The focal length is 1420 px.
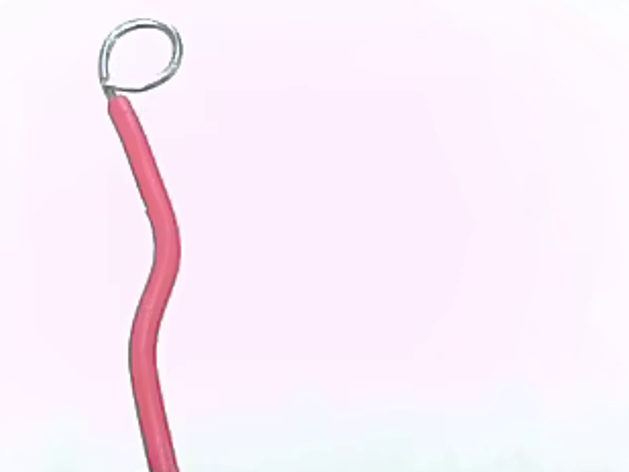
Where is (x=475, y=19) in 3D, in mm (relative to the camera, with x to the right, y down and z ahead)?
(31, -42, 266)

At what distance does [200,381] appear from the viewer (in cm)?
23.6

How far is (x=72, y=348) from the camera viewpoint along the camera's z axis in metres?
0.239

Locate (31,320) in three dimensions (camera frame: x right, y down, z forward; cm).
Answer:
(-4.9, 1.5, 24.1)

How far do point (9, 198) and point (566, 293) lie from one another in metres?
0.101

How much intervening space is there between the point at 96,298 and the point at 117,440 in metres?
0.026

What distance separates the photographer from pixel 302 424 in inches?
9.16

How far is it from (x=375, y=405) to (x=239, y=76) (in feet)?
0.226

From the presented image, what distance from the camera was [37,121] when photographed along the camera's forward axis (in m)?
0.259

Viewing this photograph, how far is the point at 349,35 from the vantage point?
265 mm

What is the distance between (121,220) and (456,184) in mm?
60

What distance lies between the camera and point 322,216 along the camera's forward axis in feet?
0.817

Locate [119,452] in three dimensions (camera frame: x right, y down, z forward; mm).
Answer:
(-33, 36, 231)

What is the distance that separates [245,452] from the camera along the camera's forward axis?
9.07 inches

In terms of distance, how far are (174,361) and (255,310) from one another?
0.017 m

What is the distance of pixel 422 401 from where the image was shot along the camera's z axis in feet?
0.767

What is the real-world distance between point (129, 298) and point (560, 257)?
76mm

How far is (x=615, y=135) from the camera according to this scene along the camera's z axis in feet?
0.838
